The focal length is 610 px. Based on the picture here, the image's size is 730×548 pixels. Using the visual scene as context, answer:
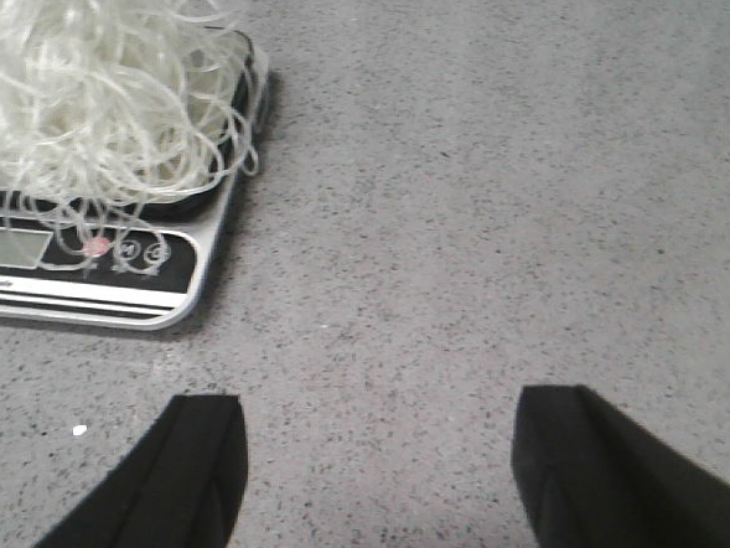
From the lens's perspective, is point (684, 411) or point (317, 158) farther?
point (317, 158)

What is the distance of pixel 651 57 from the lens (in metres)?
0.420

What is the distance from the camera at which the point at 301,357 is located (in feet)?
0.924

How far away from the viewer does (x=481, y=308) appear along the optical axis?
0.299 metres

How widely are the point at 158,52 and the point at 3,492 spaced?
205mm

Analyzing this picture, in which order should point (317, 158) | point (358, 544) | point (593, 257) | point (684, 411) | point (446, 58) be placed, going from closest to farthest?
point (358, 544) → point (684, 411) → point (593, 257) → point (317, 158) → point (446, 58)

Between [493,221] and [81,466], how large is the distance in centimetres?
22.9

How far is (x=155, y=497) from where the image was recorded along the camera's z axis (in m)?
0.080

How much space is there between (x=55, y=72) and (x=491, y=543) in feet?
0.868

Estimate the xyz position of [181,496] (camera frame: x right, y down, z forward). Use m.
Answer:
(-0.024, 0.029, 0.080)

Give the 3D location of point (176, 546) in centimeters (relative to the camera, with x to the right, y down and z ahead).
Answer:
(-2.2, 3.1, 7.1)

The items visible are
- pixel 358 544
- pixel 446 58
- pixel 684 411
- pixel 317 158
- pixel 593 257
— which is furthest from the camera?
pixel 446 58

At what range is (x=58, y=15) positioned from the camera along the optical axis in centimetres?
26.4

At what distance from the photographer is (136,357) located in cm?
28.1

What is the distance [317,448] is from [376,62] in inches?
10.51

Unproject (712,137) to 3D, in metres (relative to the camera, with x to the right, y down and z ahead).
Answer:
(0.211, -0.083, 0.374)

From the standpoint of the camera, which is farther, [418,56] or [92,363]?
[418,56]

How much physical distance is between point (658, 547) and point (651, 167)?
32.9 cm

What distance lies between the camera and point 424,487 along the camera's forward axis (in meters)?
0.249

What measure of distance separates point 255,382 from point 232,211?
0.104 m

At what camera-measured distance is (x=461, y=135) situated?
372 millimetres

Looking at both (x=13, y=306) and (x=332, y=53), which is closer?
(x=13, y=306)

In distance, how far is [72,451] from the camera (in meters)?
0.255
